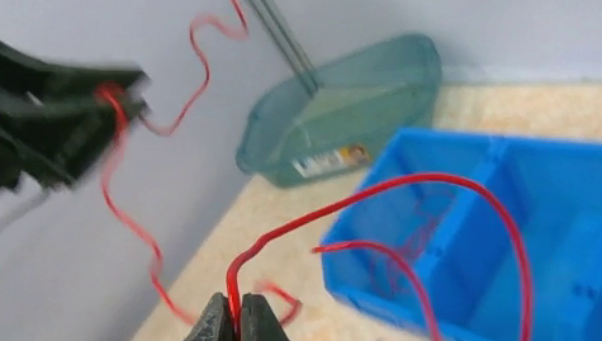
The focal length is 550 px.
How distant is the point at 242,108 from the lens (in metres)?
1.109

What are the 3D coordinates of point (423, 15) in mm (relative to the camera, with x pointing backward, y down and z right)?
(-933, -247, 196)

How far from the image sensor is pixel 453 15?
0.903 meters

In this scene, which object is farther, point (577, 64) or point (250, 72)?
point (250, 72)

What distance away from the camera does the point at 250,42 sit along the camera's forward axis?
43.74 inches

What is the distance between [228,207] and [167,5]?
394mm

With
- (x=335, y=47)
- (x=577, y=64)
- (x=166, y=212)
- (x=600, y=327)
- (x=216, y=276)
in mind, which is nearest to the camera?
(x=600, y=327)

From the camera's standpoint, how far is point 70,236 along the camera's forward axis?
884 mm

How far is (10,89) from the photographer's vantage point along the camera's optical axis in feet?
1.338

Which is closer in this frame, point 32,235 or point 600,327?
point 600,327

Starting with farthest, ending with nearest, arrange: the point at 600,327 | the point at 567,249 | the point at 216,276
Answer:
the point at 216,276 > the point at 567,249 > the point at 600,327

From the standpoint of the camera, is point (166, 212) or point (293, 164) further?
point (166, 212)

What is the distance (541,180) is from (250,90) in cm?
62.1

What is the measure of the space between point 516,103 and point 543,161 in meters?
0.246

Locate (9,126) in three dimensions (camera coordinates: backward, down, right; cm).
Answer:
(-36.5, -3.1, -20.1)

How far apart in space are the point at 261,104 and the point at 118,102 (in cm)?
71.6

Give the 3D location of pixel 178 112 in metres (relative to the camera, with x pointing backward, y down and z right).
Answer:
(-1.009, -0.106, -0.228)

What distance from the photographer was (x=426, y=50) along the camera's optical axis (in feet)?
3.078

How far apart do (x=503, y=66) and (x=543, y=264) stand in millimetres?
385

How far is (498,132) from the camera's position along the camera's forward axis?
32.94 inches

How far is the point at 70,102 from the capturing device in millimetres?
383

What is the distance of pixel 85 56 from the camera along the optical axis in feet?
2.899

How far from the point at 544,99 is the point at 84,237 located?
2.476 ft
